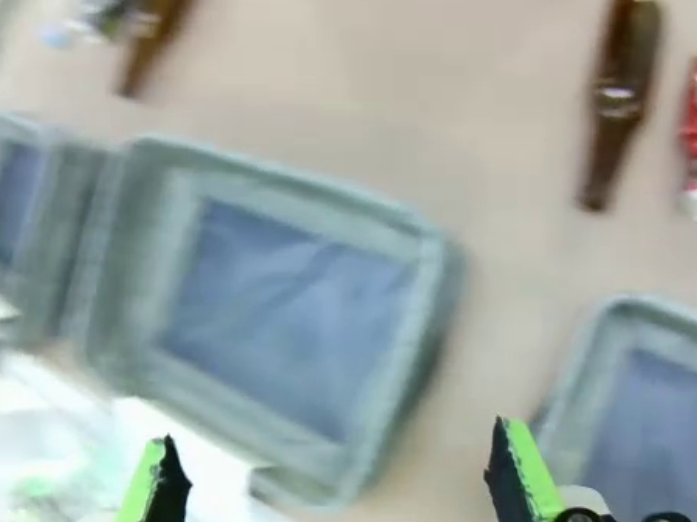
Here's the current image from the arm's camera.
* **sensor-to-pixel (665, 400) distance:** 0.365 metres
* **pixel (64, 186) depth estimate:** 0.490 metres
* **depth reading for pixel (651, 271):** 0.394 metres
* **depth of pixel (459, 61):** 0.476 metres
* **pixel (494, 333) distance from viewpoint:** 0.426 metres
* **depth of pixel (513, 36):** 0.464 metres
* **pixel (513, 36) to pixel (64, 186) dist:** 0.436 metres
